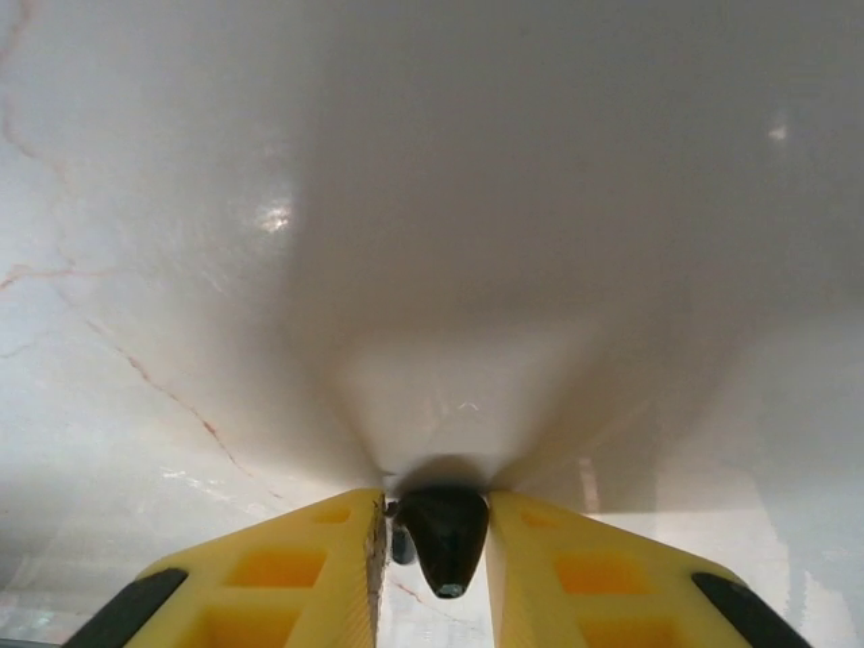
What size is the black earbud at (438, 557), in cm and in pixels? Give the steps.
Real size ≈ 1.7 cm
Opposite edges: (438, 485), (438, 597)
Apparent size = 597 − 485 = 112 px
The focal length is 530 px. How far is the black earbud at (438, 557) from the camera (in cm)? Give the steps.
Depth = focal length × real size / apparent size = 530 × 1.7 / 112 = 8.0 cm
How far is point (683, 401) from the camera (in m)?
0.07
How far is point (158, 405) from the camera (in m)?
0.09
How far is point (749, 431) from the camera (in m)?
0.07
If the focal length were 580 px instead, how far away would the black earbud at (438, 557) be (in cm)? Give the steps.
Depth = focal length × real size / apparent size = 580 × 1.7 / 112 = 8.8 cm
